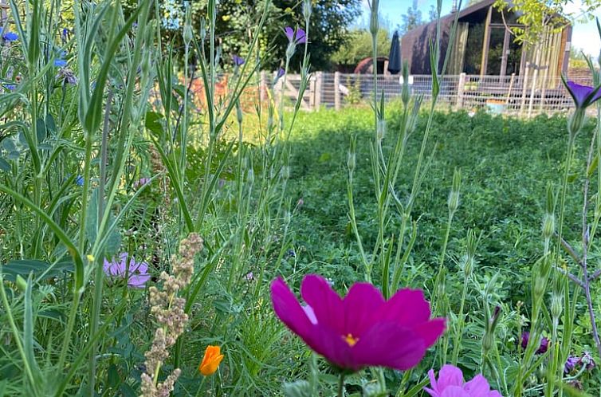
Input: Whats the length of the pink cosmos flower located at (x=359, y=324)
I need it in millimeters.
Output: 77 millimeters
